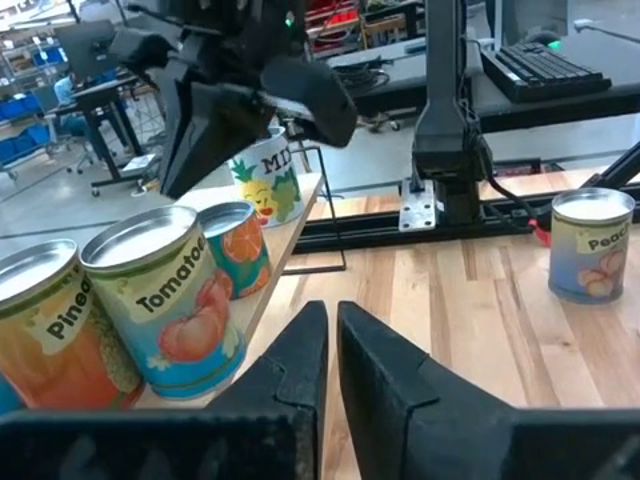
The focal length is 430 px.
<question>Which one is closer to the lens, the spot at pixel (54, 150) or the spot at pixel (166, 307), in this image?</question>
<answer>The spot at pixel (166, 307).</answer>
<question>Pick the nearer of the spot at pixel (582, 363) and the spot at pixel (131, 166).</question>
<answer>The spot at pixel (582, 363).</answer>
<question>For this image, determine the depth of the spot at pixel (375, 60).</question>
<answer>106.5 centimeters.</answer>
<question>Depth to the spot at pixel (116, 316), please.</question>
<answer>22.6 centimeters.</answer>
